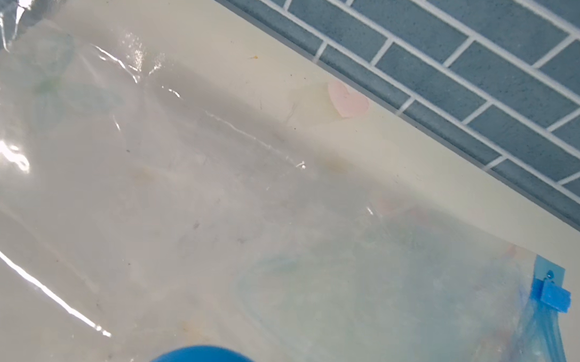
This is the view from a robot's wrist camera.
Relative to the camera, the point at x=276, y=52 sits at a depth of 44.0 cm.
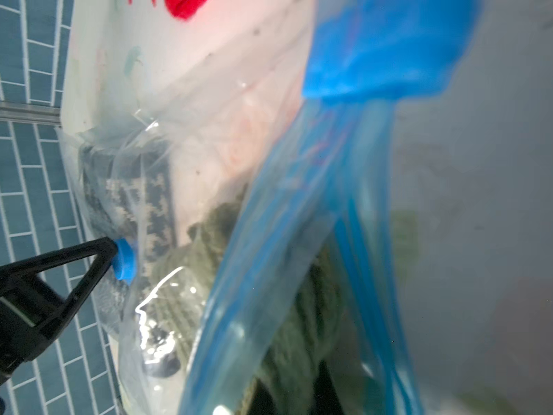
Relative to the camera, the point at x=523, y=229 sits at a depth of 6.0 cm.
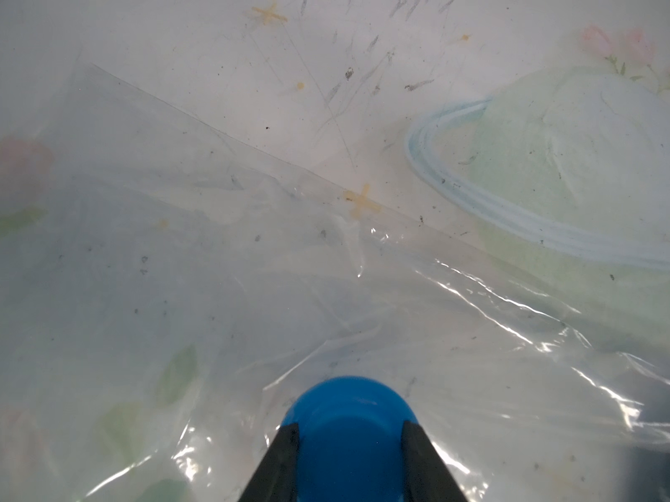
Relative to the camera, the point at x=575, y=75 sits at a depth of 20.5 cm.
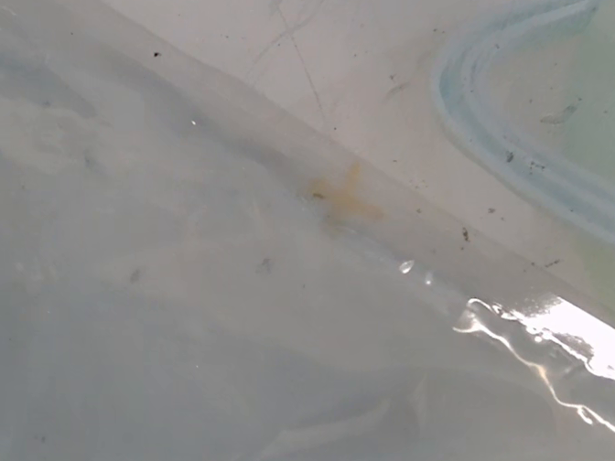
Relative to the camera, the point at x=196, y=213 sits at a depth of 18.2 cm.
